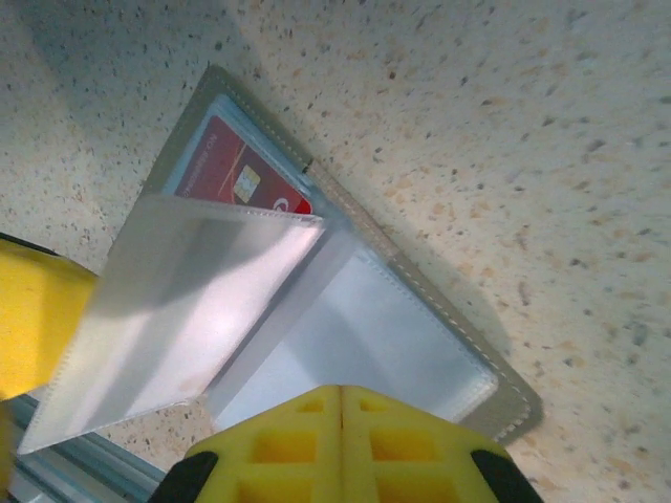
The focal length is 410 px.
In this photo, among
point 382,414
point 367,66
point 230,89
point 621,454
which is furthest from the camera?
point 230,89

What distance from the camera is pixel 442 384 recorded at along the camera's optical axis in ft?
0.387

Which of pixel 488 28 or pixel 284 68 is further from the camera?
pixel 284 68

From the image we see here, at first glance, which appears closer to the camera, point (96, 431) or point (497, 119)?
point (497, 119)

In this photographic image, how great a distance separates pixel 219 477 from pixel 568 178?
0.100 m

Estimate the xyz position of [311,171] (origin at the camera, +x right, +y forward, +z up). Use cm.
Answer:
(-0.8, 13.5, 2.8)

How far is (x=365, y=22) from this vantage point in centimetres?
12.6

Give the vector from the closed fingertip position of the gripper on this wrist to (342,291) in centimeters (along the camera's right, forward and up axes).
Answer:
(0.0, 3.2, 2.4)

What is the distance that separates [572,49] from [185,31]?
0.144 metres

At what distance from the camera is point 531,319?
10.8 cm

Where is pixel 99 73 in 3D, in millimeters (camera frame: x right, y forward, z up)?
(-116, 199, 89)

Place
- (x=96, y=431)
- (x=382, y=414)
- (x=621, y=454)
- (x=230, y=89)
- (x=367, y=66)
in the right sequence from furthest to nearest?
1. (x=96, y=431)
2. (x=230, y=89)
3. (x=367, y=66)
4. (x=621, y=454)
5. (x=382, y=414)

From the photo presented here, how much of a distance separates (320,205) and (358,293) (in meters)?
0.029

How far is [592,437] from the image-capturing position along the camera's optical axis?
10.2 centimetres

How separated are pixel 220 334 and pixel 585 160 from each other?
0.380 feet

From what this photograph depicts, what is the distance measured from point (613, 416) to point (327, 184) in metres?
0.100

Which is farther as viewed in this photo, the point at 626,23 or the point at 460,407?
the point at 460,407

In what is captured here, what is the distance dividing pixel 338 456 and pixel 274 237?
0.065 metres

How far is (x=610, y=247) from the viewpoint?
0.098 m

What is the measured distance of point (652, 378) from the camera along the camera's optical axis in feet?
0.313

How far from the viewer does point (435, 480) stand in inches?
2.28

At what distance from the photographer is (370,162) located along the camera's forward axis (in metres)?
0.129

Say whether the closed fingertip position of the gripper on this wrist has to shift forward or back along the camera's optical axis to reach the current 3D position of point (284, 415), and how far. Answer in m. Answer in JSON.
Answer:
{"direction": "back", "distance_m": 0.017}

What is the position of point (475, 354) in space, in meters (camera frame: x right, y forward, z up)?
(0.038, 0.114, -0.027)

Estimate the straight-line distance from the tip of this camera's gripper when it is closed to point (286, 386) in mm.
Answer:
51

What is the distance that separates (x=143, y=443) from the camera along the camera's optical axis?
0.655 ft

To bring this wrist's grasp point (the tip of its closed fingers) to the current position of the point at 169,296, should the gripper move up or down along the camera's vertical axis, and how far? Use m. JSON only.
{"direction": "up", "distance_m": 0.025}
